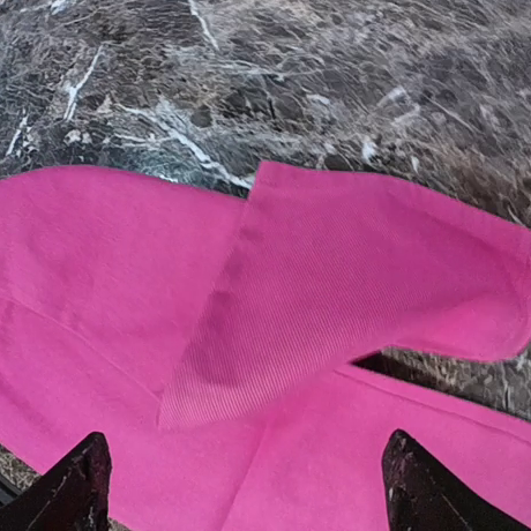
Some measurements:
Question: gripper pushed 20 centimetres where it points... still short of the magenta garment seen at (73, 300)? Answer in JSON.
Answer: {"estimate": false}

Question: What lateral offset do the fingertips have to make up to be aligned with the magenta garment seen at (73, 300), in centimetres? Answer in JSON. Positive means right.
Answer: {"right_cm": -11.6}

